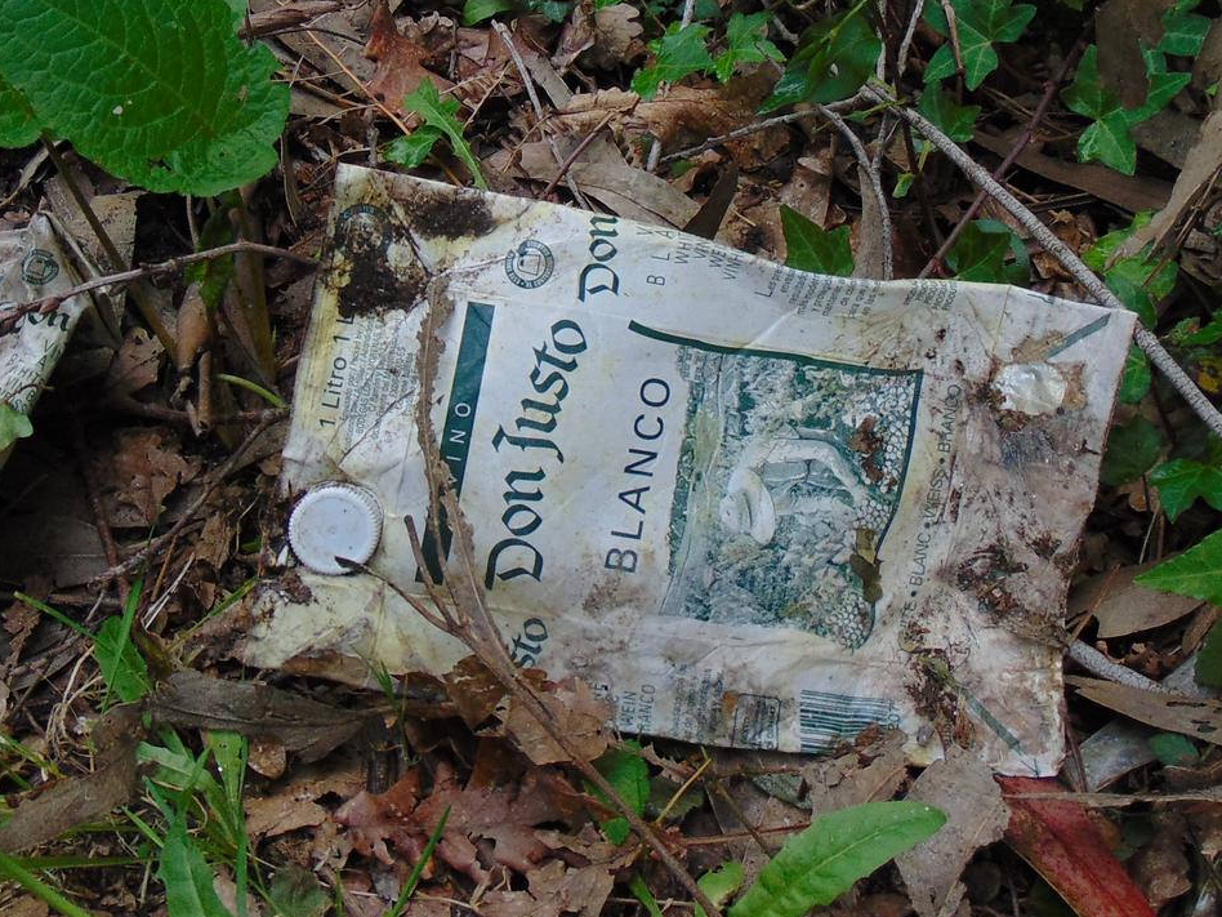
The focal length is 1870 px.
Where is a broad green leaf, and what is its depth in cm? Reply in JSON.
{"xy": [135, 67], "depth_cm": 48.5}
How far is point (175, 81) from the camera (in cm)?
49.0
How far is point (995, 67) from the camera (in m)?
0.554
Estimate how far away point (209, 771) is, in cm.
48.6
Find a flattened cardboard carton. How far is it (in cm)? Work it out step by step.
Location: (690, 477)
Edge pixels: (295, 400), (1076, 539)
Size in the image = sqrt((1076 - 295)^2 + (539 - 400)^2) = 793 px
True size ≈ 21.6 cm
Distance = focal length * true size / size in the image = 1870 * 21.6 / 793 = 50.9 cm
